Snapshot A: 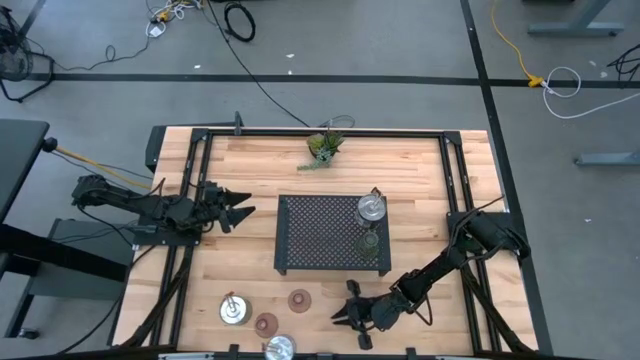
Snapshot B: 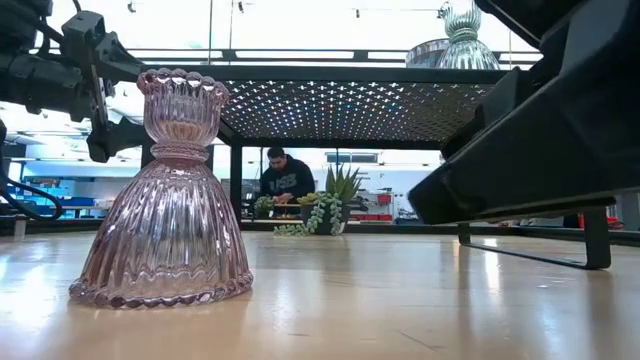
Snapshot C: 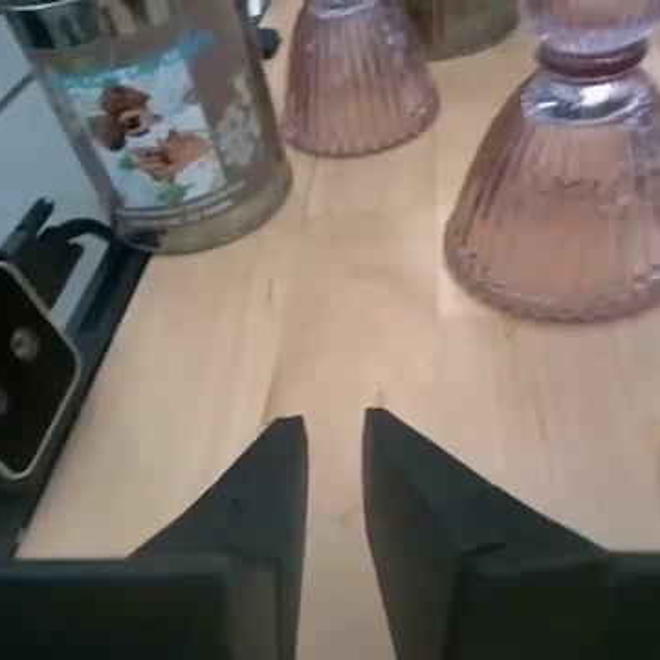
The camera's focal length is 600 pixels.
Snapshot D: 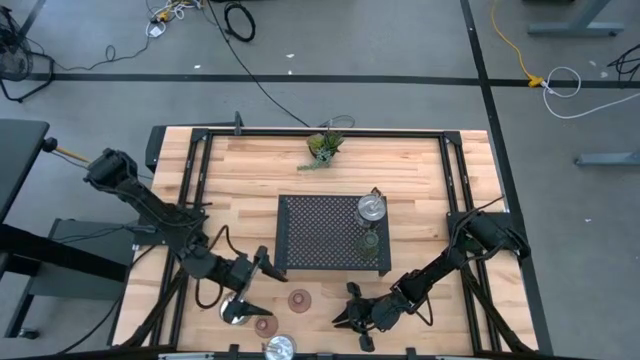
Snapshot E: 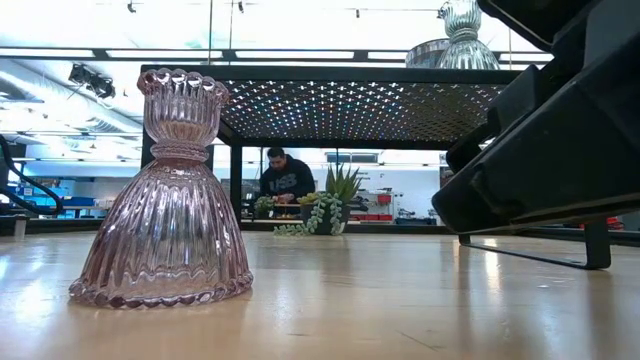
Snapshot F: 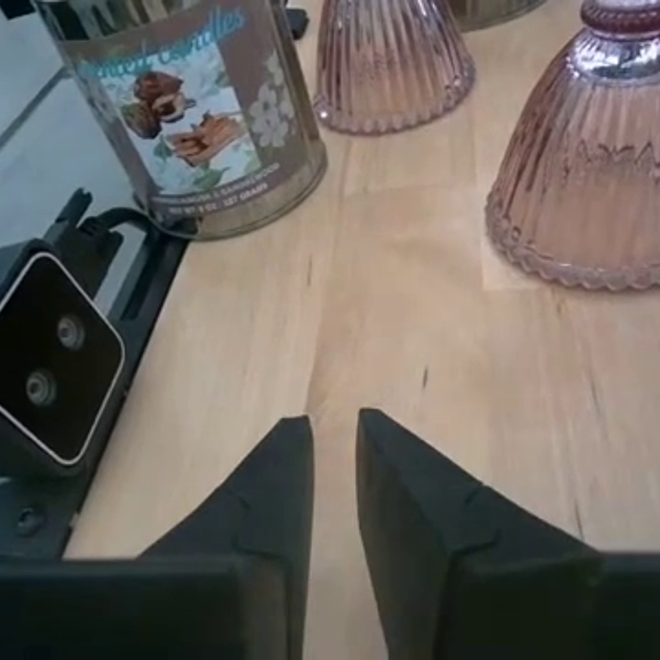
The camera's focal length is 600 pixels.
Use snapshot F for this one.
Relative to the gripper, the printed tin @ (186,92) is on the left.
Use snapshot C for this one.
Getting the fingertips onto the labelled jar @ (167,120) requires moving 4.6 centimetres to the left, 5.2 centimetres up and 10.4 centimetres forward.
